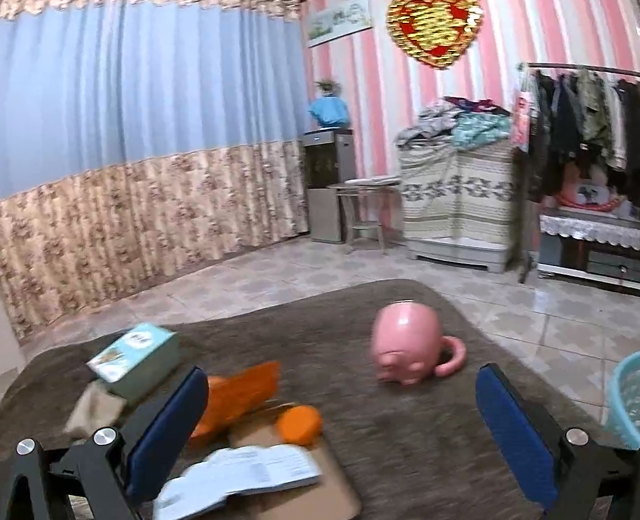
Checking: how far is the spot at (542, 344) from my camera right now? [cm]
~110.8 centimetres
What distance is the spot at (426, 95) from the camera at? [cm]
~230.7 centimetres
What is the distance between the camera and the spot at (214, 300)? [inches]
~76.9 inches
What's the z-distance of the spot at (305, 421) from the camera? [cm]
~27.0 centimetres
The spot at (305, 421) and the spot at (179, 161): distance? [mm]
~2480 millimetres
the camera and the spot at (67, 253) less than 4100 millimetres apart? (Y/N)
Y
